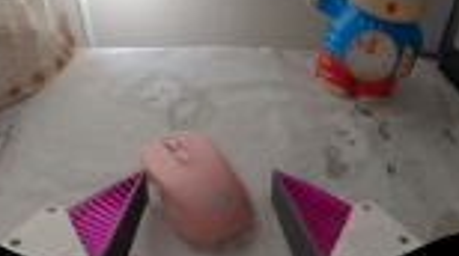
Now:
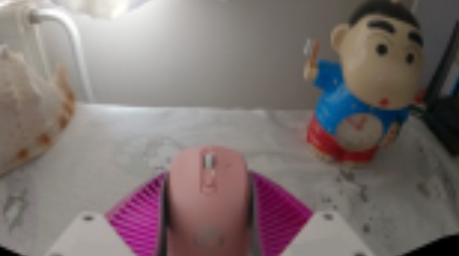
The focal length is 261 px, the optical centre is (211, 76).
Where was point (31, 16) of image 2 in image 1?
out of view
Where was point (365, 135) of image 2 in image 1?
[378, 62]
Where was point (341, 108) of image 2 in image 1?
[348, 29]
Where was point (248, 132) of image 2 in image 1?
[252, 66]
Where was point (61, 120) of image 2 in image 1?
[58, 61]
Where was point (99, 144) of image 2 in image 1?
[94, 79]
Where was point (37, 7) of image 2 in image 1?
out of view
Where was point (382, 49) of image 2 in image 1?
out of view
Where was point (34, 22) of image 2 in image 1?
out of view
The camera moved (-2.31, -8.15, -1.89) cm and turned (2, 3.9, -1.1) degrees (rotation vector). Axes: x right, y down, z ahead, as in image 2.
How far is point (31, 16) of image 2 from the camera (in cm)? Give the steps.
Match in image 1: out of view, so can't triangulate
Depth by eye ≈ 49.4 cm
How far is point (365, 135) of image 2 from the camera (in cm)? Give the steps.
Match in image 1: (378, 62)
Lens distortion: too large to triangulate
Depth by eye ≈ 28.6 cm
